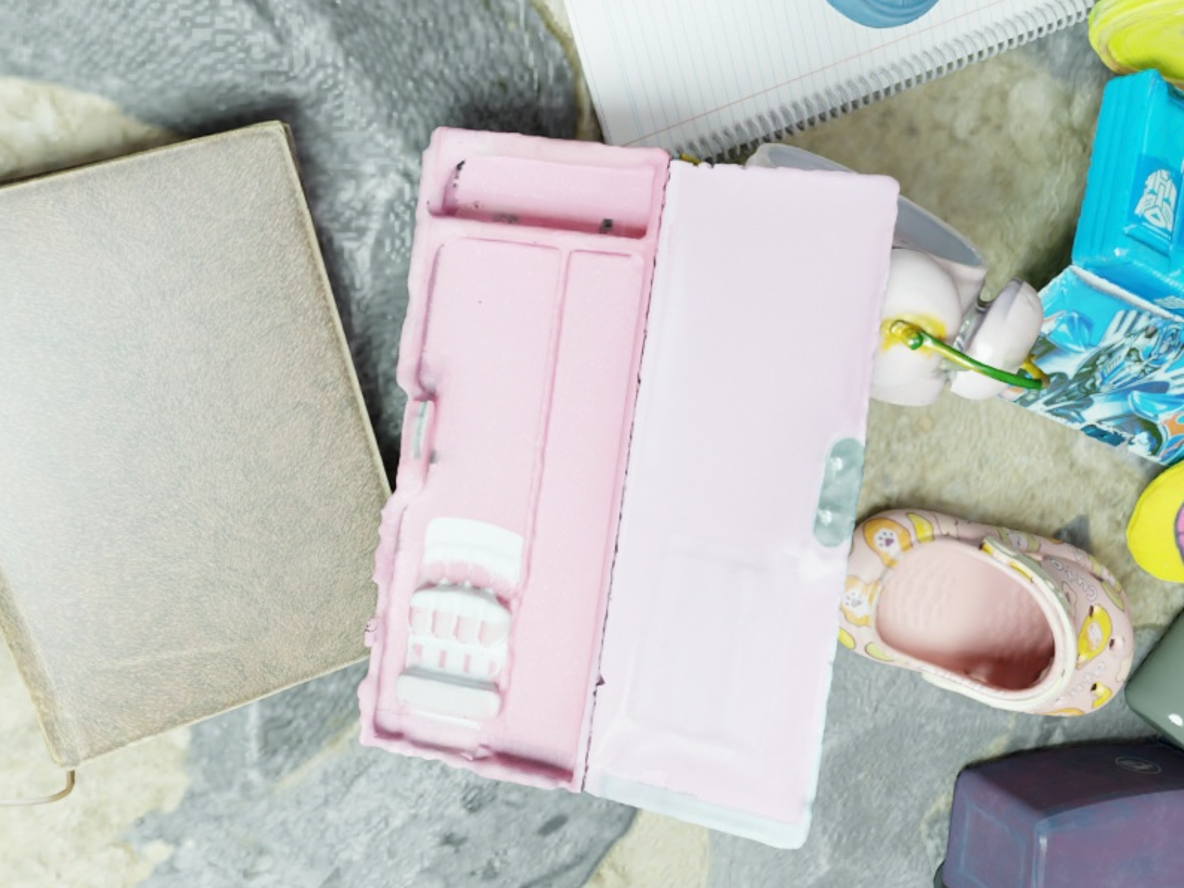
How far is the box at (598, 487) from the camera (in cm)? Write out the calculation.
Opposite edges: (661, 155), (579, 792)
Actual span: about 22.9 cm
Span in pixels = sqrt((661 - 579)^2 + (792 - 155)^2) = 642 px
Focal length: about 1370 px
Depth = focal length * actual span / span in pixels = 1370 * 22.9 / 642 = 48.9 cm
